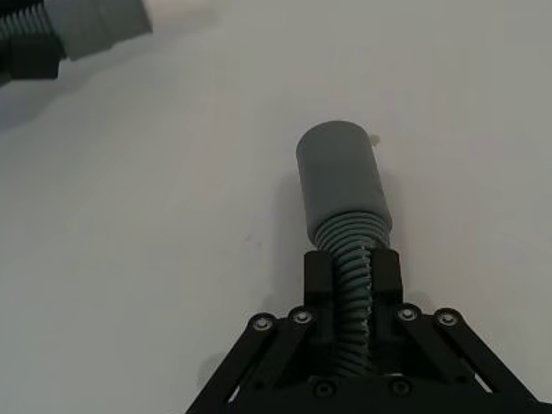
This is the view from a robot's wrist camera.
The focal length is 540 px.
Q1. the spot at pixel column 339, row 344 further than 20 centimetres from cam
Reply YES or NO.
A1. NO.

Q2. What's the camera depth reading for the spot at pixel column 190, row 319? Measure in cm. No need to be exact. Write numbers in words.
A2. Seventeen centimetres.

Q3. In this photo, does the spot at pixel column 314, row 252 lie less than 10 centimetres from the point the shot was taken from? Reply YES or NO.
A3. NO.

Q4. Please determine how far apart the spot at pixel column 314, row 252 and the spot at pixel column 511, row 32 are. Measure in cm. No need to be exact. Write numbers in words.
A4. Thirteen centimetres.

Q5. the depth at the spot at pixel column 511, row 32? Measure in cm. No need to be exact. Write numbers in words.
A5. Twenty-two centimetres.

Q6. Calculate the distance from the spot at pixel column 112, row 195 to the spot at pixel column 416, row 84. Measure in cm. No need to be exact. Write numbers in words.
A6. Twelve centimetres.

